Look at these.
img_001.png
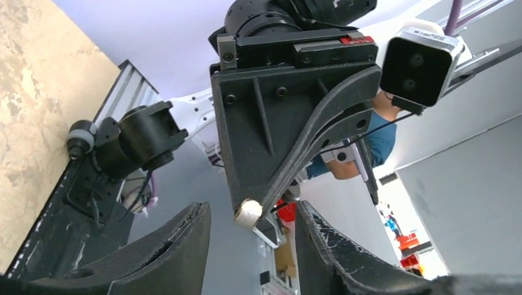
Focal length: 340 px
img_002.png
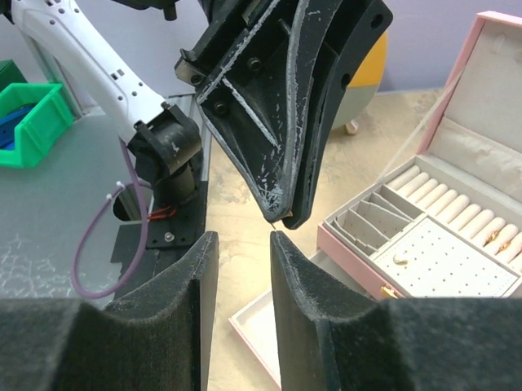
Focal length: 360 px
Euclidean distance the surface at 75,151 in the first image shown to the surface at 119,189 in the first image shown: 0.091m.
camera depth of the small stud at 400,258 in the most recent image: 0.366m.
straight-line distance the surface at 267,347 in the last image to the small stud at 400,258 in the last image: 0.171m.
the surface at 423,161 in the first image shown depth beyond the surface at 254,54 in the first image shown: 2.964m.
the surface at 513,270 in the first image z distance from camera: 2.244m.
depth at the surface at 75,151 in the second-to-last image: 0.489m.
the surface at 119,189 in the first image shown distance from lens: 0.542m.
